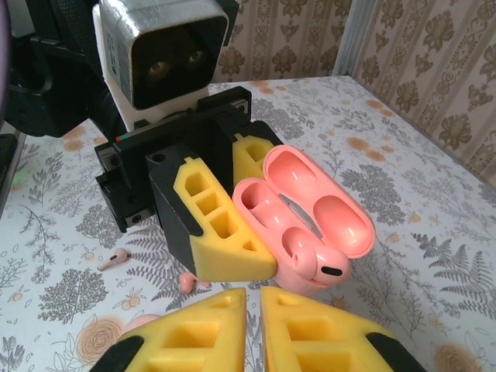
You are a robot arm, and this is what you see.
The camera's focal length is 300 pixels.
**Question:** Compared with the earbud seen at 121,255, is the salmon-pink charging case seen at 307,220 closer to the camera or farther from it?
**Answer:** Closer

**Question:** Horizontally in the image, which side of the gripper is the salmon-pink charging case seen at 307,220 on?
**Answer:** Right

**Question:** Versus the earbud seen at 121,255, is the salmon-pink charging case seen at 307,220 further right or further left in the image?
**Answer:** Right

